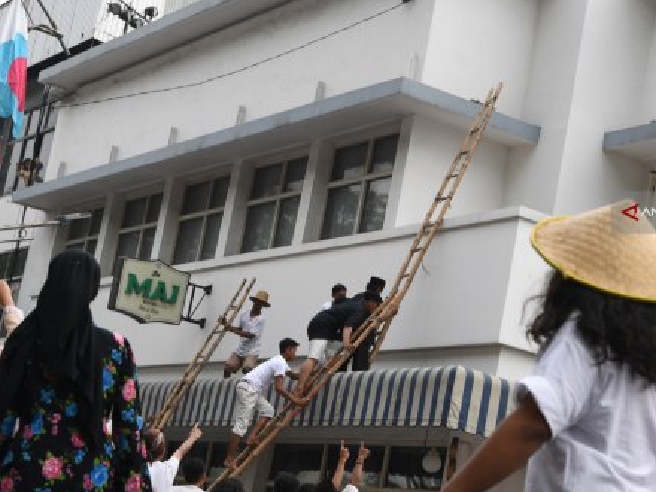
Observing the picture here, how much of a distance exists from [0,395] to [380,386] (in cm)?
1115

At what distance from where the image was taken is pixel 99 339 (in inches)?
277

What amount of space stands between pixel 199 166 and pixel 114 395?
1805cm

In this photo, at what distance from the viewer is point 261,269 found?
2231cm

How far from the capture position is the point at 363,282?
66.2 ft

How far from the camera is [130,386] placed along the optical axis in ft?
23.5

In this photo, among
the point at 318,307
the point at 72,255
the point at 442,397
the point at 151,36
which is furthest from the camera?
the point at 151,36

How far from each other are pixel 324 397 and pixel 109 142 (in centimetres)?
1054

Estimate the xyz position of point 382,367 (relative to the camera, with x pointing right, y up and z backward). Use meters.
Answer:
(0.66, -1.48, -19.69)

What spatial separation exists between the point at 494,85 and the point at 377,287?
381 centimetres

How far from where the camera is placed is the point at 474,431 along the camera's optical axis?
16834 millimetres

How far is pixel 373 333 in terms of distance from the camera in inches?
745

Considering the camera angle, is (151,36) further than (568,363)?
Yes

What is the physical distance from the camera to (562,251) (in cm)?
453

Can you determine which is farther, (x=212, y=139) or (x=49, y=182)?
(x=49, y=182)

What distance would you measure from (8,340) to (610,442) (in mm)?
3521

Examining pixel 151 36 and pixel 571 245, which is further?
pixel 151 36

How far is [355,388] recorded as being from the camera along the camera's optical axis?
60.3ft

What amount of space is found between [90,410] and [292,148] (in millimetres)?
16416

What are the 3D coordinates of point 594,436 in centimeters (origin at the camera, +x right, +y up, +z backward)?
(70, -50, -428)

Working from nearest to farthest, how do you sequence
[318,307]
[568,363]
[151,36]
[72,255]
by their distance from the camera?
1. [568,363]
2. [72,255]
3. [318,307]
4. [151,36]

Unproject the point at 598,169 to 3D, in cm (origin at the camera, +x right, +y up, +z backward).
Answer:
(345, 98, -2062)

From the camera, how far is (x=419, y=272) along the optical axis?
63.5 feet
